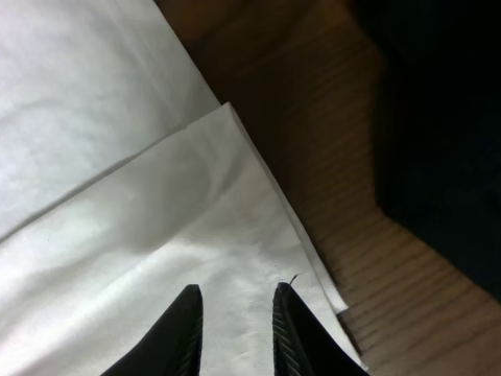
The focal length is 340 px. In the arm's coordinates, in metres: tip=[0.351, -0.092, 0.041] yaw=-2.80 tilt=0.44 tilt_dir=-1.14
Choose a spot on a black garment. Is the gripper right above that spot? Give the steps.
Black garment: pixel (474, 137)
Going straight down, the gripper lands at: (243, 268)
Error right in the image ≈ 0.073 m
Error up in the image ≈ 0.051 m
Image right, in the arm's axes = (cos(yaw), sin(yaw)) = (cos(-2.80), sin(-2.80)) = (-0.942, -0.335)
Image up, in the arm's axes = (-sin(yaw), cos(yaw)) = (0.335, -0.942)
Move = error right × image right + error up × image up = 0.073 × (-0.942, -0.335) + 0.051 × (0.335, -0.942) = (-0.052, -0.072) m
New position = tip + move = (0.351, -0.092) + (-0.052, -0.072) = (0.299, -0.164) m
Length of the move = √((-0.052)² + (-0.072)²) = 0.089 m
Lined up (within 0.02 m)? 0.089 ≥ 0.02, so no
